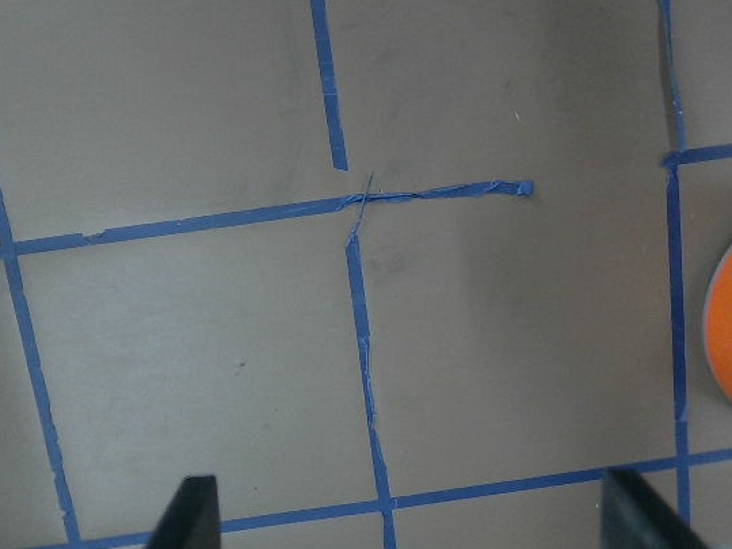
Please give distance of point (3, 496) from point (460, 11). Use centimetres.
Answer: 49.5 centimetres
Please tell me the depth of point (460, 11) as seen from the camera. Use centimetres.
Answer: 42.4 centimetres
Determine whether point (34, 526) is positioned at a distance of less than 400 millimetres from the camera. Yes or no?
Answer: no
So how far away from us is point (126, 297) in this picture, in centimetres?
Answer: 45.6 centimetres
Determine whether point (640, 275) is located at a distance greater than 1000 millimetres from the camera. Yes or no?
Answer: no
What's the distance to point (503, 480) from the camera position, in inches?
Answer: 19.6 inches
